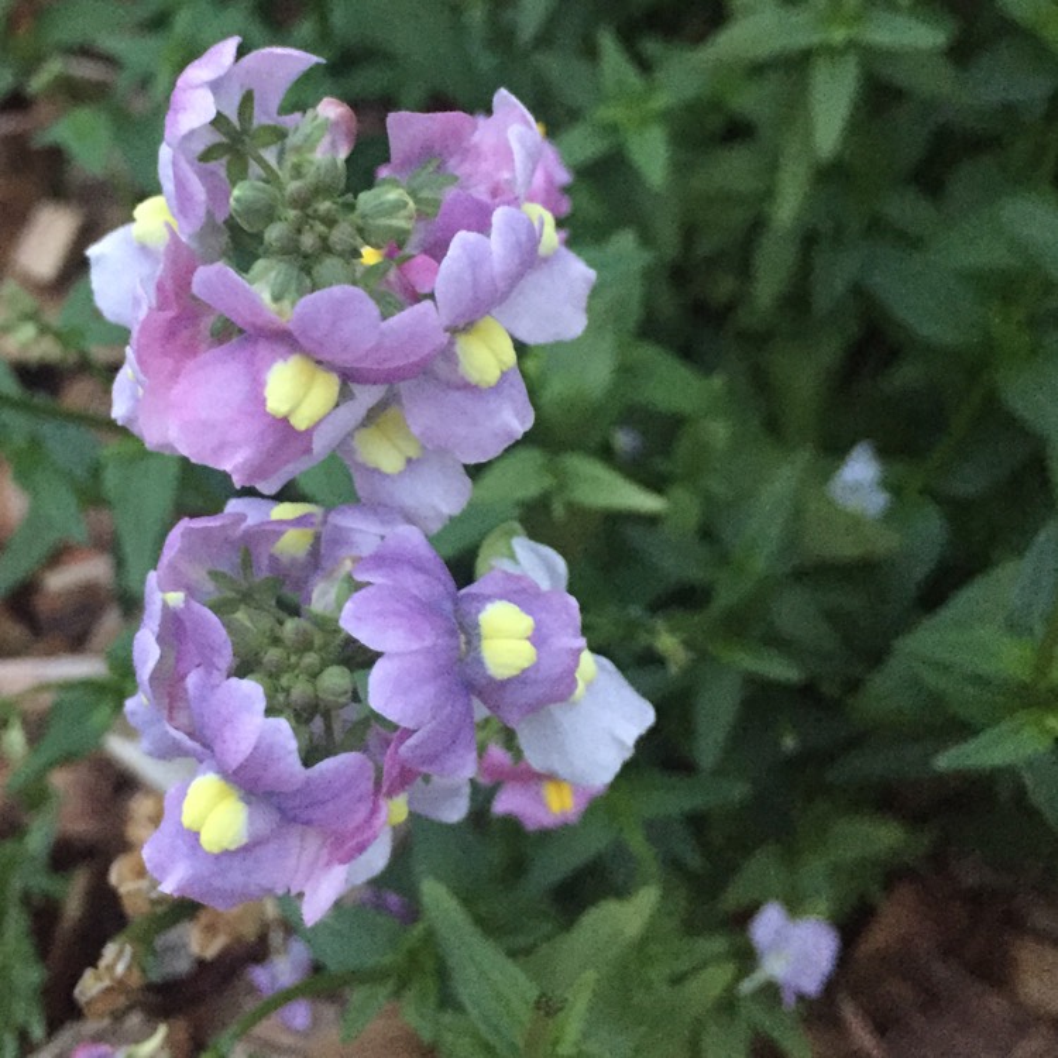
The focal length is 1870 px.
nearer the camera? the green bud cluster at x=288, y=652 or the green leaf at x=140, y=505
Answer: green bud cluster
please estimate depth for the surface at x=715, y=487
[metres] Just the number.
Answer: 0.25
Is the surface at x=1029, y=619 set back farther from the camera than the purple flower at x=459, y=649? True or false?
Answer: True.
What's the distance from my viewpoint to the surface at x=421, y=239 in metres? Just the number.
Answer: 0.17
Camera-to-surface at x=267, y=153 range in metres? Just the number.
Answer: 0.17
